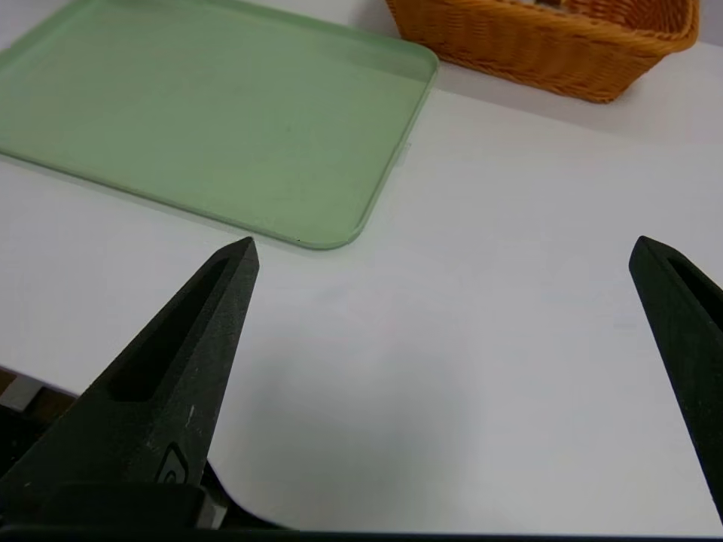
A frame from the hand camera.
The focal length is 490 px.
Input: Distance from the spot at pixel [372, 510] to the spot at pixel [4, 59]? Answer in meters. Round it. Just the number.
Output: 0.50
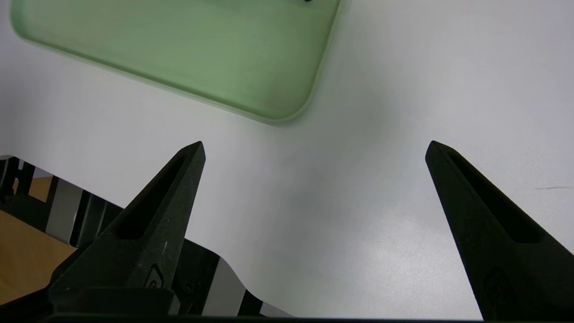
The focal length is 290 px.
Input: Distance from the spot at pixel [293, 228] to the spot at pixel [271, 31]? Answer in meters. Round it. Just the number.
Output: 0.18
